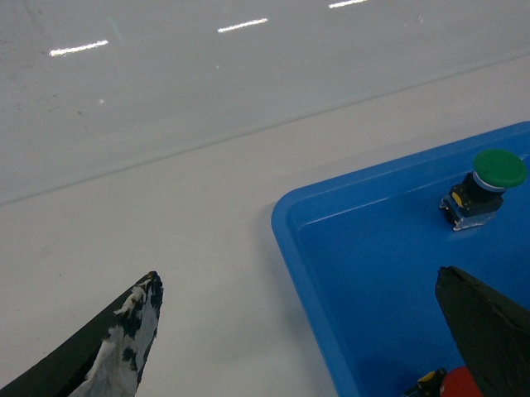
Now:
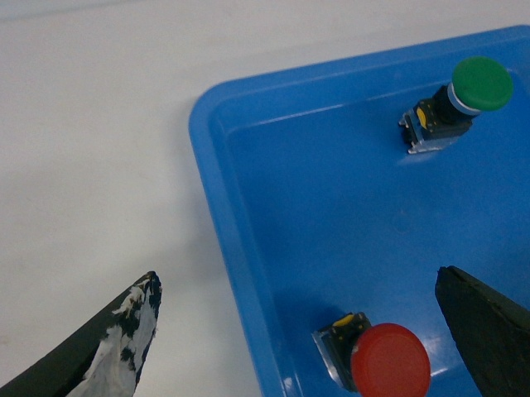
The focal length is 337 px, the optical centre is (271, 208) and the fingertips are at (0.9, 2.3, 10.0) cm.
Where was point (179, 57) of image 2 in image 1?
[254, 177]
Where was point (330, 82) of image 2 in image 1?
[376, 181]
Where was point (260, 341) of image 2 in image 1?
[350, 395]
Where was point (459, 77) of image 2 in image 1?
[479, 165]
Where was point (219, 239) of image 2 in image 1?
[304, 307]
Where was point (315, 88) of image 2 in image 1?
[365, 187]
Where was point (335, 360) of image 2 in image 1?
out of view
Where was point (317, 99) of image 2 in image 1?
[368, 195]
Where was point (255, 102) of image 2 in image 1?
[319, 201]
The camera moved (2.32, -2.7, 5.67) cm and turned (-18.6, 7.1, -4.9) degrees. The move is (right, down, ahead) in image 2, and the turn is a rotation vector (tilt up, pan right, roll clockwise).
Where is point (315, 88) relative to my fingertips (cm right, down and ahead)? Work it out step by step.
Match in image 1: (365, 187)
Lens distortion: small
With the camera's turn undone = (365, 187) rotated by (18.6, -7.1, 4.9) degrees = (332, 80)
Disparity in x = 332 - 315 = 17 px
Pixels from centre = 332 - 271 = 61 px
Depth = (focal length · move right - pixels from centre · move ahead) / disparity = (337 · 2.32 - 61 · 5.67) / 17 = (781.84 - 345.87) / 17 = 435.97 / 17 = 25.6 cm
Right of the camera = (x - centre x) · depth / focal length = (315 - 271) · 25.6 / 337 = 3.3 cm
Down from the camera = (y - centre y) · depth / focal length = (88 - 208) · 25.6 / 337 = -9.1 cm
Offset = (right, down, depth) - fingertips = (3.3, -9.1, 25.6) - (0.9, 2.3, 10.0) = (2.4, -11.4, 15.6) cm
Is that point where the fingertips would close? no
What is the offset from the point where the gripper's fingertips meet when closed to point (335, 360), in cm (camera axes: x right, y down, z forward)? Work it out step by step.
Match in image 1: out of view, so can't triangulate
Depth by eye ≈ 19.7 cm
Right of the camera = (x - centre x) · depth / focal length = (335 - 271) · 19.7 / 337 = 3.7 cm
Down from the camera = (y - centre y) · depth / focal length = (360 - 208) · 19.7 / 337 = 8.9 cm
Offset = (right, down, depth) - fingertips = (3.7, 8.9, 19.7) - (0.9, 2.3, 10.0) = (2.8, 6.6, 9.7) cm
Is that point where the fingertips would close? no
